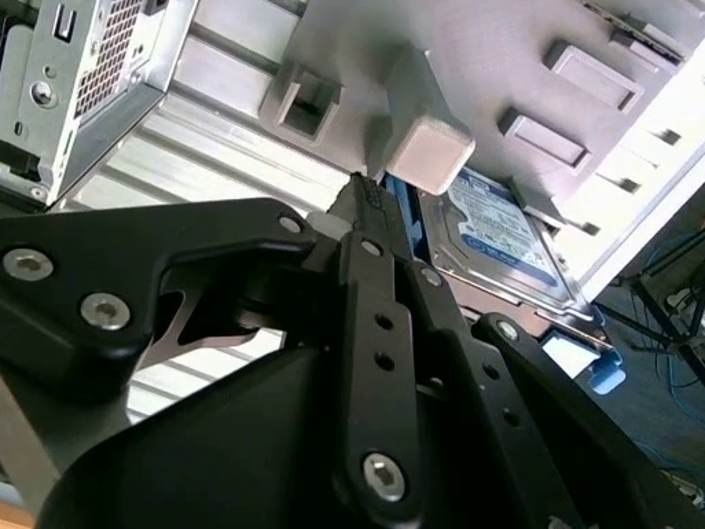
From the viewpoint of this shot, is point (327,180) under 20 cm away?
no
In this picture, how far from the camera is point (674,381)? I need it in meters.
1.613 m
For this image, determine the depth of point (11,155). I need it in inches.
7.6 in
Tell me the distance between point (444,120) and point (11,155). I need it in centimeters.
16.4 cm
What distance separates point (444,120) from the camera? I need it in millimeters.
213 mm
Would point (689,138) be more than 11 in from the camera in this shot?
yes
